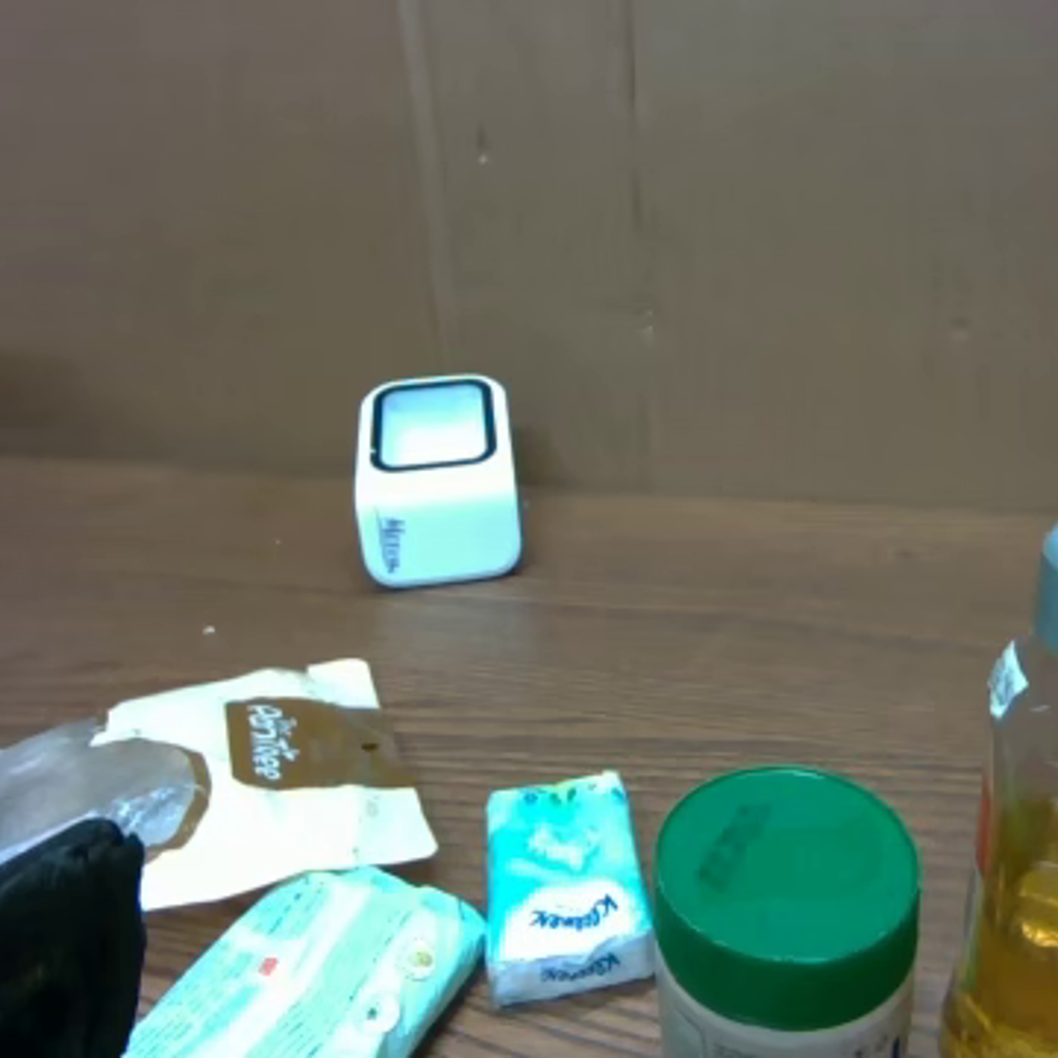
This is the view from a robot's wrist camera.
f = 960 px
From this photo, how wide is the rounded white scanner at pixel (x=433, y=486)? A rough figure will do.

approximately 9 cm

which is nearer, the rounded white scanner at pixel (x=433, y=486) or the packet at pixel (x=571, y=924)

the packet

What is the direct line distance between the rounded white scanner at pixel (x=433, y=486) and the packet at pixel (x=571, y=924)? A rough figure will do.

approximately 29 cm

